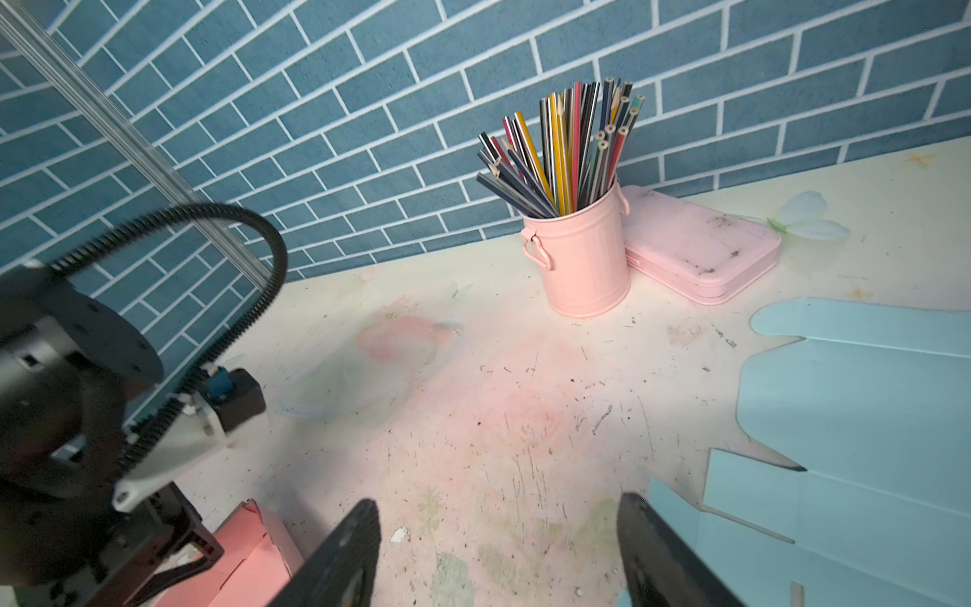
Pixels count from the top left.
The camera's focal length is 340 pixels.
To get my fingers lined up with the pink box near 706,251, which way and how far do I move sideways?
Options: 20.2 centimetres left | 20.2 centimetres right
20.2 centimetres right
How far ahead along the tool axis is the pink box near 706,251 from the TCP?
Options: 9.9 centimetres | 6.2 centimetres | 24.9 centimetres | 15.7 centimetres
24.9 centimetres
